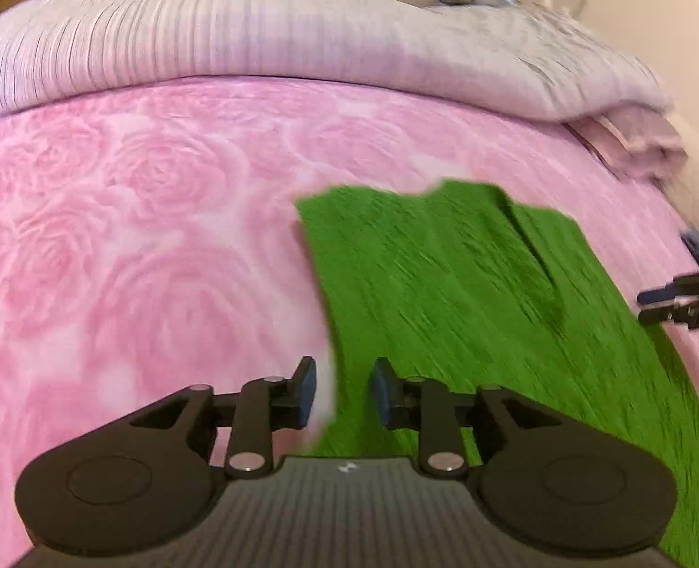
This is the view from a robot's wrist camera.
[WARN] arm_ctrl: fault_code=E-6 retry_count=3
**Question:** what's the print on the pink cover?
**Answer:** large roses

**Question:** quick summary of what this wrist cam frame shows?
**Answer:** A black two-fingered gripper is over a green piece of fabric lying on a pink floral cover, with a rolled pale lilac ribbed quilt behind it and part of another dark gripper at the right edge.

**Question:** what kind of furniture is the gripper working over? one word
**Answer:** Bed

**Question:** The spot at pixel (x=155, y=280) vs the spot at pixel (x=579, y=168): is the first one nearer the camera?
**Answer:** Yes.

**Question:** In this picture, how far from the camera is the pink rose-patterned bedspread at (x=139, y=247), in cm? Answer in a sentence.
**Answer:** It's about 17.6 centimetres away.

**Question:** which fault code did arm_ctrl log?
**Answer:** E-6

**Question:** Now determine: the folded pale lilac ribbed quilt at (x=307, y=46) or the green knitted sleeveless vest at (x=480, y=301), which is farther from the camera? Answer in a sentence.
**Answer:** I'd go with the folded pale lilac ribbed quilt.

